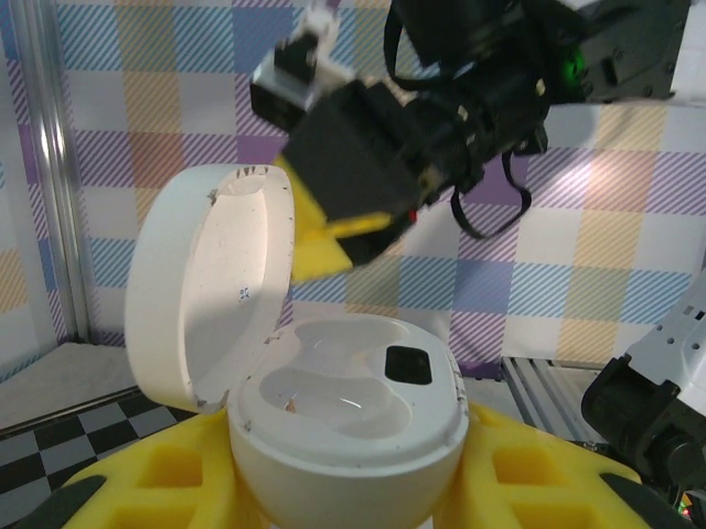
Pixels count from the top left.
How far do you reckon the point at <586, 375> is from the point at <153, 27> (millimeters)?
They're about 840 millimeters apart.
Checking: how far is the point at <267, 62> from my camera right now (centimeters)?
I'd estimate 24 centimeters.
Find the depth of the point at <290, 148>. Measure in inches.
Looks like 7 inches.
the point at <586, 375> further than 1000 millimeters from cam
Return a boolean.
false
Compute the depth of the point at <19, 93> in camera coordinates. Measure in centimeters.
Its depth is about 63 centimeters.
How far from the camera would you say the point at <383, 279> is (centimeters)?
The depth is 70 centimeters.
